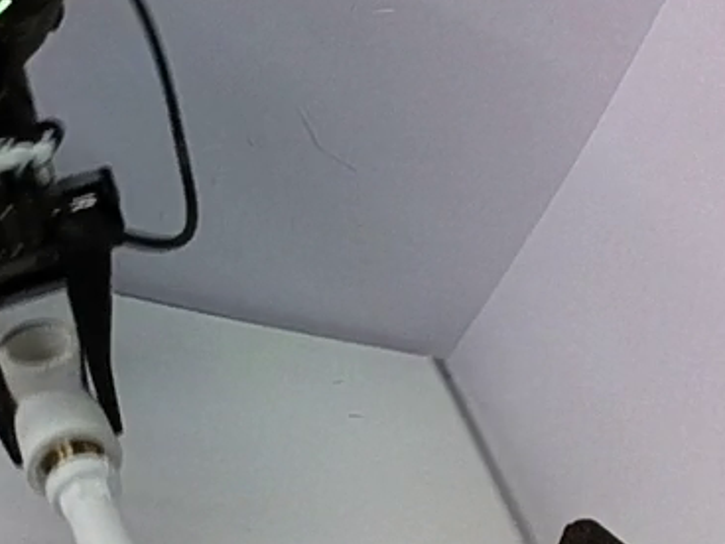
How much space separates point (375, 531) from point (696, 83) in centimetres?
68.4

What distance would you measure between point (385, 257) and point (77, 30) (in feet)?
1.689

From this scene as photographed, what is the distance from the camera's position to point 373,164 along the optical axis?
87.4 centimetres

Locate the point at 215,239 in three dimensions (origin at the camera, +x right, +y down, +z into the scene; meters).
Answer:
(-0.189, -0.042, 0.863)

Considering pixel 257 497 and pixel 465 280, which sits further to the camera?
pixel 465 280

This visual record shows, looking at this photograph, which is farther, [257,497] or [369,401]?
[369,401]

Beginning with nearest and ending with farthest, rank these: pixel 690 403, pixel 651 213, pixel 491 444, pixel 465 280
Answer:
1. pixel 690 403
2. pixel 651 213
3. pixel 491 444
4. pixel 465 280

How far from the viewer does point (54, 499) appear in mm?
206

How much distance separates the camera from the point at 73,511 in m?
0.202

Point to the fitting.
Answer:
(52, 383)

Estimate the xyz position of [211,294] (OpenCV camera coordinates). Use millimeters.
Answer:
(-205, 32, 912)

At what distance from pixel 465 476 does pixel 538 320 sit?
25.3 centimetres

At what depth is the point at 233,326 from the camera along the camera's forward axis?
0.903 metres

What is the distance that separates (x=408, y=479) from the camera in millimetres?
815

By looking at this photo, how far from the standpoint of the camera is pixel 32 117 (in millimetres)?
266

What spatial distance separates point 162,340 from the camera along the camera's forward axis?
81.3 centimetres

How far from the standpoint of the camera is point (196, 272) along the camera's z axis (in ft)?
2.905

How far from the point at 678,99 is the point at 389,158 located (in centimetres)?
40.5
